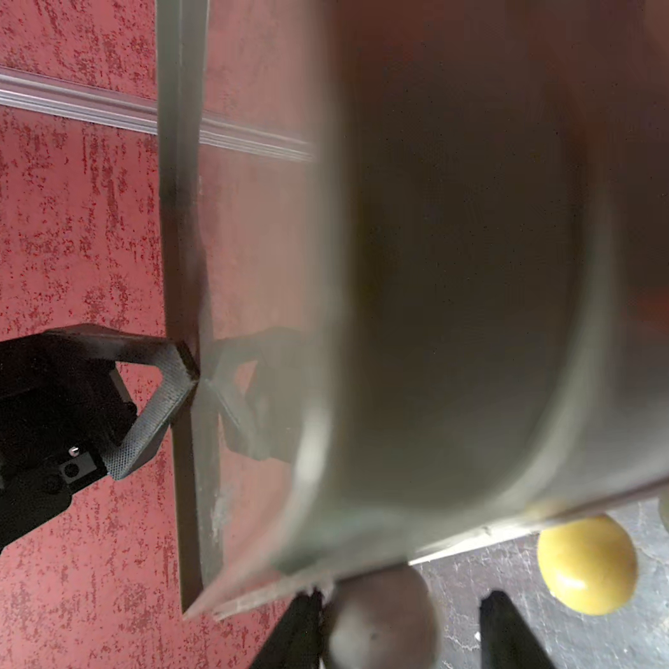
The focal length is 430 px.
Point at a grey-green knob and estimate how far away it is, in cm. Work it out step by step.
Location: (381, 638)
Opposite edges: (326, 639), (440, 639)
Size in pixels = 440 - 326 = 114 px
Real size ≈ 2.3 cm
Distance = focal length * real size / size in pixels = 430 * 2.3 / 114 = 8.7 cm
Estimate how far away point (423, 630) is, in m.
0.087
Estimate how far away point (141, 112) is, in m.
0.657
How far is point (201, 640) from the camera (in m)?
0.680
